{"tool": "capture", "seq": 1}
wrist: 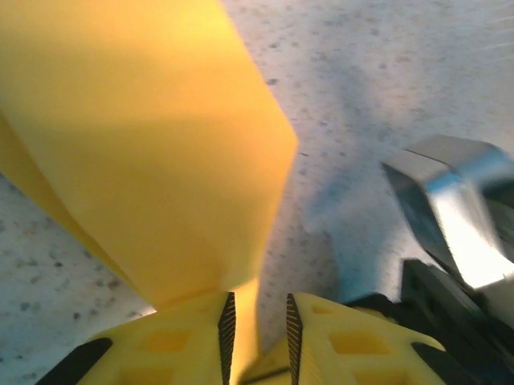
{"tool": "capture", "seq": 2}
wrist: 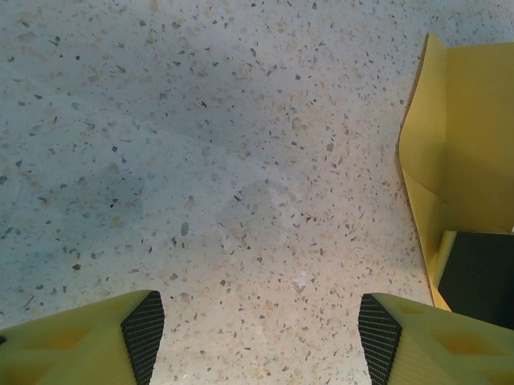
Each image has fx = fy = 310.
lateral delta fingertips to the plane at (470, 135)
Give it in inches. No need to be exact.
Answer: right: 5
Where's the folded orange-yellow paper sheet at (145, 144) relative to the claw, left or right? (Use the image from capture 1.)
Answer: left
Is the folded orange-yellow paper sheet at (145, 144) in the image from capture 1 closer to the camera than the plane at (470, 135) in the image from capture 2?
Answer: yes
